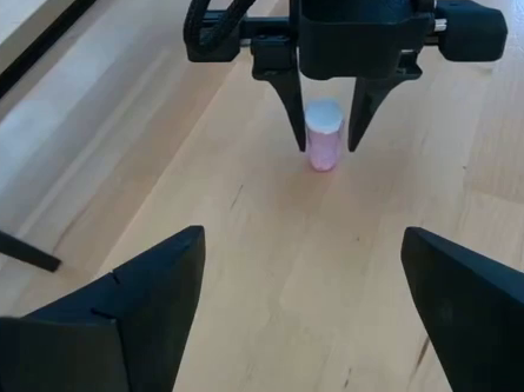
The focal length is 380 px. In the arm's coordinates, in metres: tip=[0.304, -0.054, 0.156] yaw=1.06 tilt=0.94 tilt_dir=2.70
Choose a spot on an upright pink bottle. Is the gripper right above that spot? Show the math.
Upright pink bottle: at (324, 135)
Going straight down, the gripper lands at: (310, 355)
Offset right in the image ≈ 0.020 m
Offset up in the image ≈ 0.133 m
Image right, in the arm's axes = (cos(yaw), sin(yaw)) = (cos(1.06), sin(1.06)) = (0.489, 0.872)
Image up, in the arm's axes = (-sin(yaw), cos(yaw)) = (-0.872, 0.489)
Move = offset right × image right + offset up × image up = 0.020 × (0.489, 0.872) + 0.133 × (-0.872, 0.489) = (-0.106, 0.082) m
Goal = tip + move = (0.304, -0.054) + (-0.106, 0.082) = (0.198, 0.028) m
Distance to move = √((-0.106)² + 0.082²) = 0.134 m
Lined up (within 0.02 m)? 0.134 ≥ 0.02, so no
